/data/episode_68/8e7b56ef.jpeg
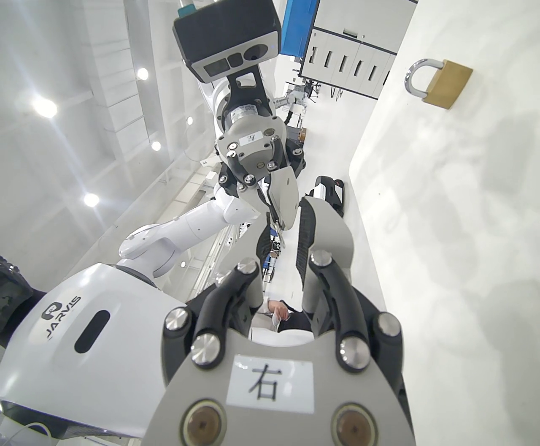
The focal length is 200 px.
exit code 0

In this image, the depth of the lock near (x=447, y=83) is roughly 205 millimeters.
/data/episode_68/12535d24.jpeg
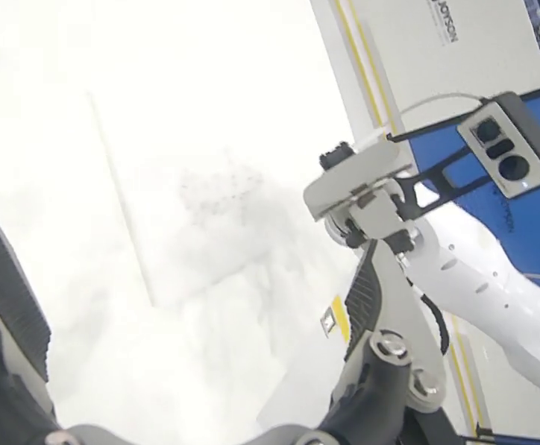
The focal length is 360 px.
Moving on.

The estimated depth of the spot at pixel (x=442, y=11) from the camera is 2655 millimeters.
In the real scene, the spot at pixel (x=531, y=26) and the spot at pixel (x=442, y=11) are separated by 546 millimeters, point to point.
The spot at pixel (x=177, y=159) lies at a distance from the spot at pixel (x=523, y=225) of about 3290 millimeters.
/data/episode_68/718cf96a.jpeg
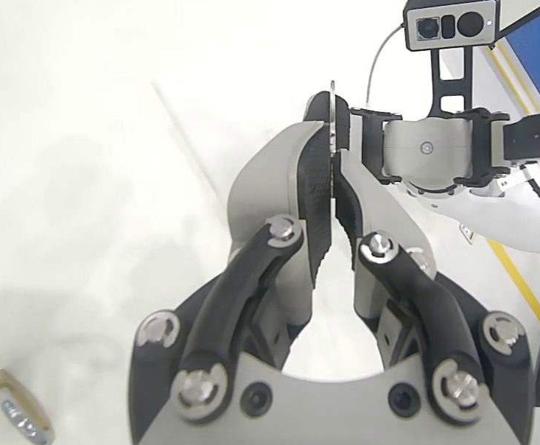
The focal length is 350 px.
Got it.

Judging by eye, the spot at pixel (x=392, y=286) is 85 millimeters from the camera.
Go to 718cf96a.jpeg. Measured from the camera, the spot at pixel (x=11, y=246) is 250 millimeters away.
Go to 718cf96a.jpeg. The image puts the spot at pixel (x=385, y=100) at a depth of 483 millimeters.
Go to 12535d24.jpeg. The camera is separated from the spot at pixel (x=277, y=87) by 529 millimeters.
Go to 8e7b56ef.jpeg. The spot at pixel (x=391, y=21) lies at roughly 1397 millimeters from the camera.
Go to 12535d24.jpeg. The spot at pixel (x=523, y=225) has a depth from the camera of 2986 millimeters.
